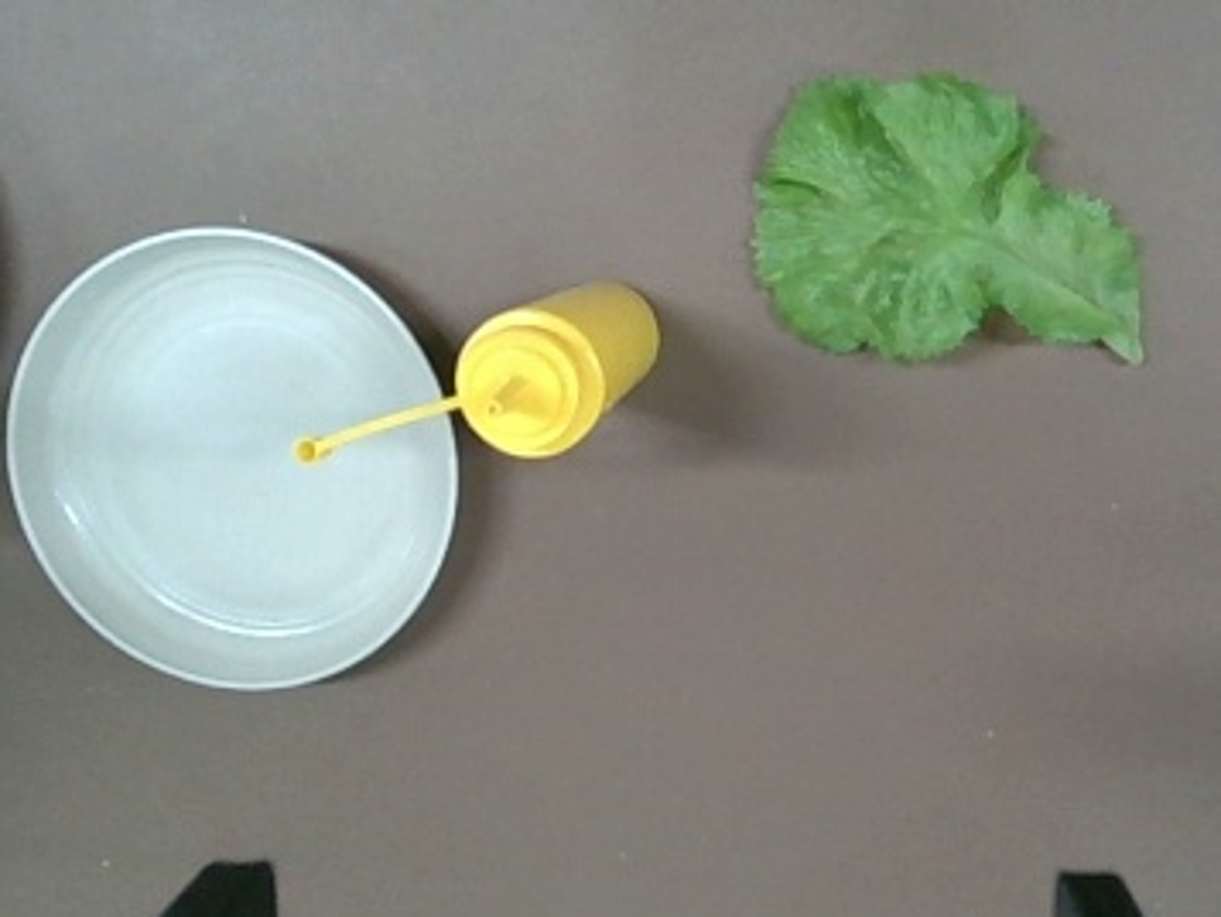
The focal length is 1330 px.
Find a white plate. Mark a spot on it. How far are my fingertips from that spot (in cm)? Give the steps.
Where the fingertips would meet: at (677, 901), depth: about 16.4 cm
White plate: at (234, 566), depth: about 58.1 cm
Forward = object depth - fingertip depth = 58.1 - 16.4 = 41.7 cm
Right of the fingertips: about -22.3 cm
Down from the fingertips: about 0.5 cm
Straight-line distance = sqrt(forward^2 + right^2 + down^2) = sqrt(41.7^2 + (-22.3)^2 + 0.5^2) = 47.3 cm
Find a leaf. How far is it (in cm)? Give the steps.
Position in the image: (904, 207)
Opposite edges: (757, 214), (1113, 220)
Apparent span = sqrt((1113 - 757)^2 + (220 - 214)^2) = 356 px
True span: about 14.2 cm
Distance from the camera = focal length * true span / apparent span = 1330 * 14.2 / 356 = 53.1 cm
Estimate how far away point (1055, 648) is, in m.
0.56
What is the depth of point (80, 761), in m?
0.61
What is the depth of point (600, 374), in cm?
42.1
